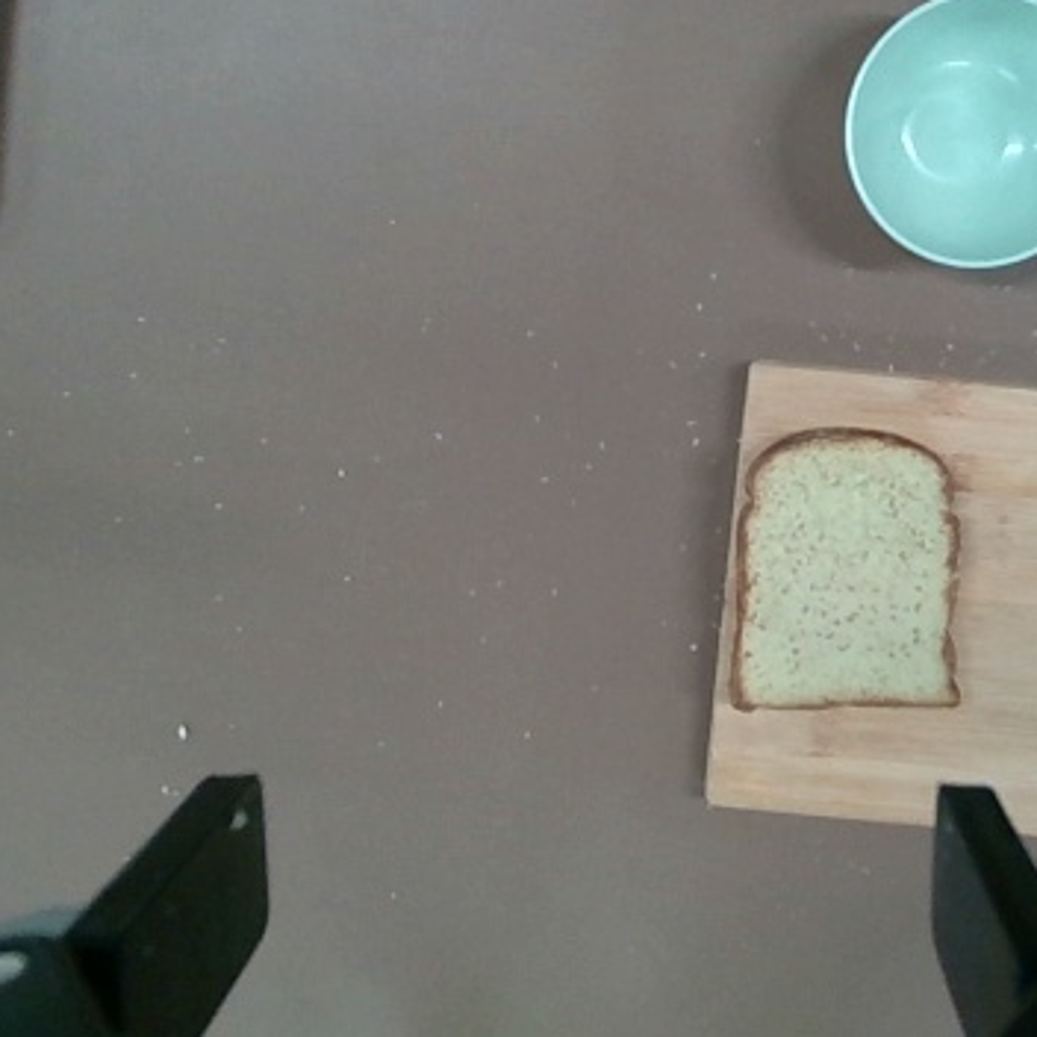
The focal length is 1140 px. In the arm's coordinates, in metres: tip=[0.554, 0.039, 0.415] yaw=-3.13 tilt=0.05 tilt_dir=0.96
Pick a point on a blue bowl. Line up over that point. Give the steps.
Blue bowl: at (982, 104)
Where the gripper would land: (680, 384)
Offset right in the picture ≈ 0.144 m
Offset up in the picture ≈ 0.135 m
Picture right, in the arm's axes = (cos(yaw), sin(yaw)) = (cos(-3.13), sin(-3.13)) = (-1.000, -0.012)
Picture up, in the arm's axes = (-sin(yaw), cos(yaw)) = (0.012, -1.000)
Move = offset right · picture right + offset up · picture up = 0.144 · (-1.000, -0.012) + 0.135 · (0.012, -1.000) = (-0.142, -0.137) m
Goal = tip + move = (0.554, 0.039) + (-0.142, -0.137) = (0.412, -0.098) m
Length of the move = √((-0.142)² + (-0.137)²) = 0.197 m
Lined up before moving (within 0.02 m)? 0.197 ≥ 0.02, so no
